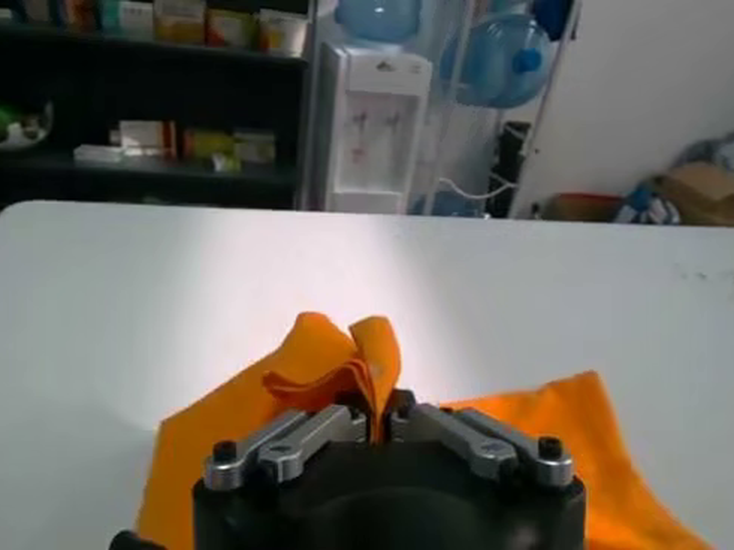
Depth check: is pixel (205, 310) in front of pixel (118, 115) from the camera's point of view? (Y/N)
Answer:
Y.
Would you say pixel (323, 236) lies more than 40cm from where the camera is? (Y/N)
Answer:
Y.
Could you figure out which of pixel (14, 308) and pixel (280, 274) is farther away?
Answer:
Pixel (280, 274).
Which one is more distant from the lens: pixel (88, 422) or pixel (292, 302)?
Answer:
Pixel (292, 302).
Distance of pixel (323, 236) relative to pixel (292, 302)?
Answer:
14.8cm.
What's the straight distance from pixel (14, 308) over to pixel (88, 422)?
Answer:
16.2cm.
